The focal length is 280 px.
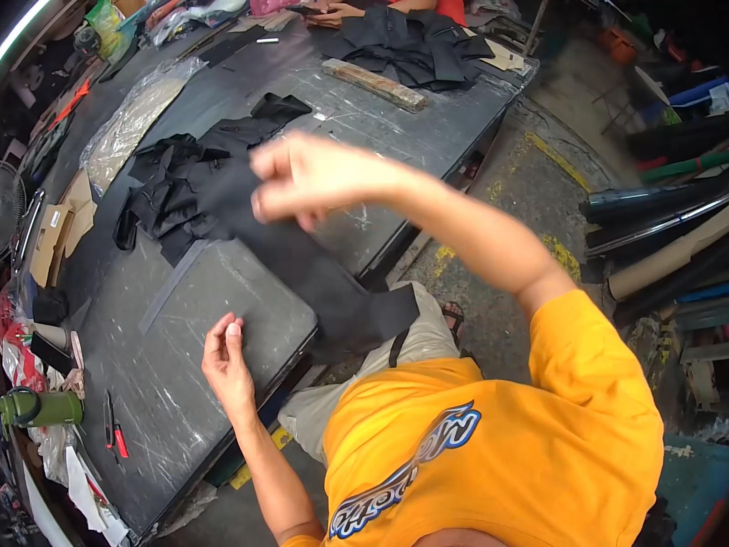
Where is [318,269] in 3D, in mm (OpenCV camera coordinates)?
(-50, -4, 304)

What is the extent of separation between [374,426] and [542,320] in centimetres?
24.9

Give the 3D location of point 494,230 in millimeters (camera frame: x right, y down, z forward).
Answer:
(132, -44, 261)

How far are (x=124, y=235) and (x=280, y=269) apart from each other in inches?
18.88

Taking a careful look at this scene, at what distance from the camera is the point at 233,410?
1.041ft

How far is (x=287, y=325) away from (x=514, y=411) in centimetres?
32.6

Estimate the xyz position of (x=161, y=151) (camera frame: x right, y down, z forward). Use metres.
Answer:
(-0.430, -0.270, 0.442)

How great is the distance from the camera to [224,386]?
31.7 cm

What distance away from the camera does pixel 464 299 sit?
4.126 ft

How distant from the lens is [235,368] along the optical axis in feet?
1.070

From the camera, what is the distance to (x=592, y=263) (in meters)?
1.314

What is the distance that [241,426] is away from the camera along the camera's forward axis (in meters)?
0.319

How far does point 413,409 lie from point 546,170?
5.778 feet

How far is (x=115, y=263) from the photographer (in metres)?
0.473

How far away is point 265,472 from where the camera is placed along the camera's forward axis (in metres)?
0.315

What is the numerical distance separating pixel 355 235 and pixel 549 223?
57.91 inches

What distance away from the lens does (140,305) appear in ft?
1.450
